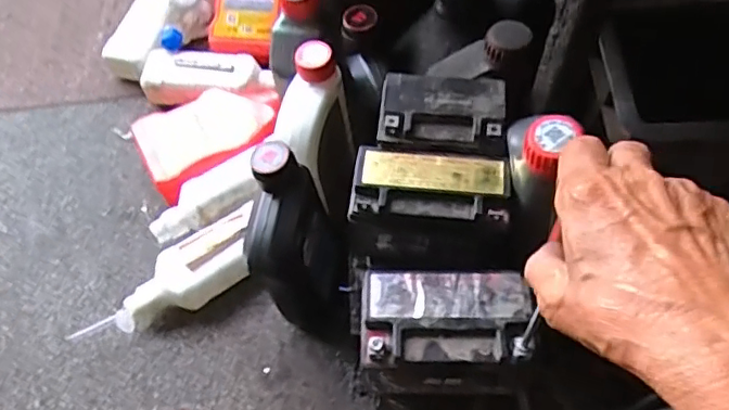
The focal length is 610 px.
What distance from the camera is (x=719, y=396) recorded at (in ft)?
0.655

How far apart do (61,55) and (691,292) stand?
99.9 cm

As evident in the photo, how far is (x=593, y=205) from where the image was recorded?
258mm

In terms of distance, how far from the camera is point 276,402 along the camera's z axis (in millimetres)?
694

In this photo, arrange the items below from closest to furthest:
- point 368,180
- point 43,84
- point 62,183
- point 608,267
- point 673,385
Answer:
1. point 673,385
2. point 608,267
3. point 368,180
4. point 62,183
5. point 43,84

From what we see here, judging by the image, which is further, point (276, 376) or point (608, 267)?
point (276, 376)

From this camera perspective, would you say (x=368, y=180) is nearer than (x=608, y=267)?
No

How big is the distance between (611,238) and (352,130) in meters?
0.508

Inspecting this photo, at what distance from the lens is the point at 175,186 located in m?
0.790

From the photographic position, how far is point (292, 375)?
0.706m

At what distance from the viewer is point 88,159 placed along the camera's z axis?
2.882 ft

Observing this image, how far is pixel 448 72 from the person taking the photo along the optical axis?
0.595 metres

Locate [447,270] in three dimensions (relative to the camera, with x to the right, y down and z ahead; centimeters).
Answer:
(7.3, 5.8, 53.3)

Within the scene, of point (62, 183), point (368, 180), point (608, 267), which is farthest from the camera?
point (62, 183)

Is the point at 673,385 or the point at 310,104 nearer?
the point at 673,385

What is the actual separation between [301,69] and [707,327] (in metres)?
0.512

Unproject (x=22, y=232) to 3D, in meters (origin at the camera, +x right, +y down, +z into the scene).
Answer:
(-0.464, 0.038, 0.825)

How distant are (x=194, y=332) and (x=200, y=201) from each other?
161mm

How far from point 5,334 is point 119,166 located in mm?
262

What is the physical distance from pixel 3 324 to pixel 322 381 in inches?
16.13

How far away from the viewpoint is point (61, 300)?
0.772 m

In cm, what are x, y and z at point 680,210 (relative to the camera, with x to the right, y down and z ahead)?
(13.1, 0.2, 25.2)

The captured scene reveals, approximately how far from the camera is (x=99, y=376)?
0.720m
